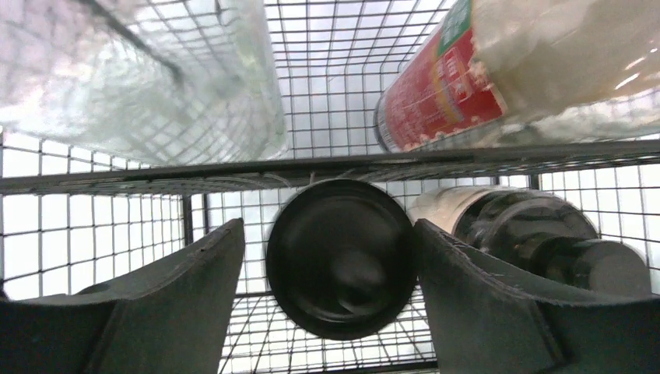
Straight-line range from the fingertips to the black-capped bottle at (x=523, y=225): 7.8 centimeters.
